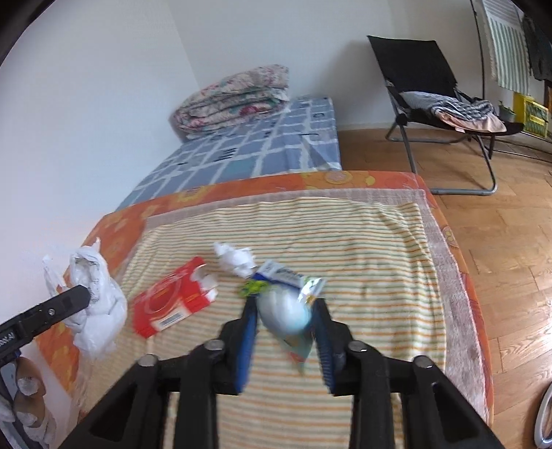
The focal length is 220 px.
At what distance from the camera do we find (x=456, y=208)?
73.3 cm

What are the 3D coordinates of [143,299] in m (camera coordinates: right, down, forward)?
(-0.220, 0.117, 0.307)

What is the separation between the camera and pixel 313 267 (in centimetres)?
31.1

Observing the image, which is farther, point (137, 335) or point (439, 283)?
point (137, 335)

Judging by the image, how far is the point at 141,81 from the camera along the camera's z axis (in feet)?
3.20

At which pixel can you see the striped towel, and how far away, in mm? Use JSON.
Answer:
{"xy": [371, 246], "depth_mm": 310}

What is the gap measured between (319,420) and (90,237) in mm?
987

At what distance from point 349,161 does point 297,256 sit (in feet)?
3.44

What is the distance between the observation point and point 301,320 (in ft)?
0.36

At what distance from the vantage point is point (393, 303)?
0.782ft

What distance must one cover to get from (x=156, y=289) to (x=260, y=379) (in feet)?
0.71

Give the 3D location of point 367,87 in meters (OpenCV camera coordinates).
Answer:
(0.659, -1.034, 1.345)

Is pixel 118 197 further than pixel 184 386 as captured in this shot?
Yes

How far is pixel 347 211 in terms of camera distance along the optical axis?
38.2 centimetres

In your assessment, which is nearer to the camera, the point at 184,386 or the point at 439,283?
the point at 184,386

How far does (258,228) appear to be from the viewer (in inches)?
15.79

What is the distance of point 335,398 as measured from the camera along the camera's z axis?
17.4 centimetres

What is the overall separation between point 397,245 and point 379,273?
62mm
